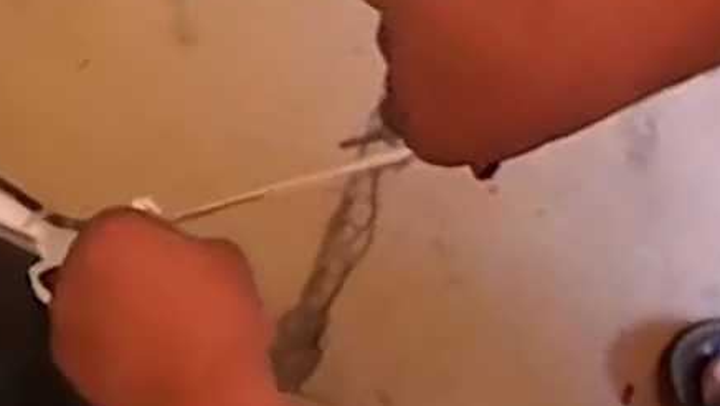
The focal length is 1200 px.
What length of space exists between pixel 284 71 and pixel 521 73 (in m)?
0.501

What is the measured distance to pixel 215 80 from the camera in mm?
975

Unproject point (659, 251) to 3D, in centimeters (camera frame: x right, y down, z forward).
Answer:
(22.7, 3.7, 91.1)

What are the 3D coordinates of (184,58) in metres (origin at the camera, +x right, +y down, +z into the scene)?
(-0.144, -0.118, 0.978)

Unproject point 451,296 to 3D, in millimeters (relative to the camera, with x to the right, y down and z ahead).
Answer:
(67, 68, 882)

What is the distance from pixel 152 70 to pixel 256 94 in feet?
0.290

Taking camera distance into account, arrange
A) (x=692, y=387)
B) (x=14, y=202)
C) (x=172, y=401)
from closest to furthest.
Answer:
(x=172, y=401)
(x=14, y=202)
(x=692, y=387)

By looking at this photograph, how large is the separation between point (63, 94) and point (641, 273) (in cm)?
47.9

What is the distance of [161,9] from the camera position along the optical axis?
0.990 m

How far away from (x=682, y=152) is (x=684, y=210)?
0.154ft

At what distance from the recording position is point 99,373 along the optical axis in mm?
546

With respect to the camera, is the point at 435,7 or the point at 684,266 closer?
the point at 435,7

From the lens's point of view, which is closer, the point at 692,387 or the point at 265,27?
the point at 692,387

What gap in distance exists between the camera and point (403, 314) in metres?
0.891

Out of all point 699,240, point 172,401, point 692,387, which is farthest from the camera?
point 699,240

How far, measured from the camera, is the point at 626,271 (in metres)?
0.903

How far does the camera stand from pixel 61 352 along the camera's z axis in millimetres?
556

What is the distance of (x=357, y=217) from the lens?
0.913 metres

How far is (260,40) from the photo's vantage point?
98.0 cm

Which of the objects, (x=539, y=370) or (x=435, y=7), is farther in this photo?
(x=539, y=370)

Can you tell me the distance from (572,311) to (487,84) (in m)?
0.422

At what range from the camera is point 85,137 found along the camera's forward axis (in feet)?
3.159

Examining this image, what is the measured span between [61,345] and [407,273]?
376 millimetres
